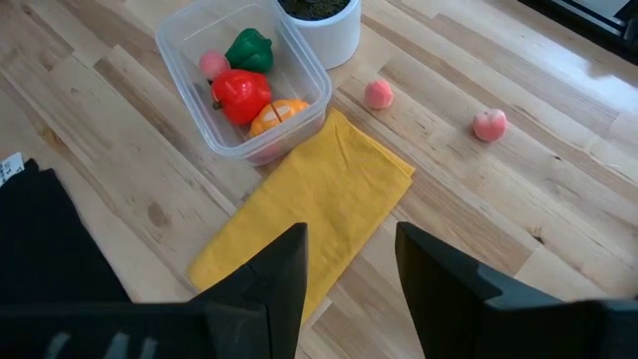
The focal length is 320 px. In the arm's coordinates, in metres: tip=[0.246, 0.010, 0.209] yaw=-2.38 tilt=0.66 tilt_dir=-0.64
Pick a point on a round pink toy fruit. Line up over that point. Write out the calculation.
Round pink toy fruit: pixel (490, 120)
Going straight down, the gripper lands at: (366, 262)
Offset right in the picture ~ 0.129 m
Offset up in the picture ~ 0.137 m
Picture right, in the arm's axes = (cos(yaw), sin(yaw)) = (cos(-2.38), sin(-2.38)) = (-0.724, -0.690)
Picture up, in the arm's axes = (-sin(yaw), cos(yaw)) = (0.690, -0.724)
Move = offset right * picture right + offset up * picture up = 0.129 * (-0.724, -0.690) + 0.137 * (0.690, -0.724) = (0.001, -0.188) m
Goal = tip + move = (0.246, 0.010) + (0.001, -0.188) = (0.247, -0.178) m
Length of the move = sqrt(0.001**2 + (-0.188)**2) = 0.188 m
Lined up before the move (within 0.02 m)? 0.188 >= 0.02, so no
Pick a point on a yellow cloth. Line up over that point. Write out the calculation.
Yellow cloth: pixel (335, 187)
Going straight down, the gripper lands at: (366, 262)
Offset right in the picture ~ -0.029 m
Offset up in the picture ~ 0.074 m
Picture right, in the arm's axes = (cos(yaw), sin(yaw)) = (cos(-2.38), sin(-2.38)) = (-0.724, -0.690)
Picture up, in the arm's axes = (-sin(yaw), cos(yaw)) = (0.690, -0.724)
Move = offset right * picture right + offset up * picture up = -0.029 * (-0.724, -0.690) + 0.074 * (0.690, -0.724) = (0.072, -0.034) m
Goal = tip + move = (0.246, 0.010) + (0.072, -0.034) = (0.318, -0.024) m
Length of the move = sqrt(0.072**2 + (-0.034)**2) = 0.080 m
Lined up before the move (within 0.02 m)? 0.080 >= 0.02, so no
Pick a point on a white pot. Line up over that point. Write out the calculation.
White pot: pixel (331, 34)
Going straight down, the gripper lands at: (366, 262)
Offset right in the picture ~ -0.027 m
Offset up in the picture ~ 0.225 m
Picture right, in the arm's axes = (cos(yaw), sin(yaw)) = (cos(-2.38), sin(-2.38)) = (-0.724, -0.690)
Picture up, in the arm's axes = (-sin(yaw), cos(yaw)) = (0.690, -0.724)
Move = offset right * picture right + offset up * picture up = -0.027 * (-0.724, -0.690) + 0.225 * (0.690, -0.724) = (0.175, -0.144) m
Goal = tip + move = (0.246, 0.010) + (0.175, -0.144) = (0.421, -0.134) m
Length of the move = sqrt(0.175**2 + (-0.144)**2) = 0.227 m
Lined up before the move (within 0.02 m)? 0.227 >= 0.02, so no
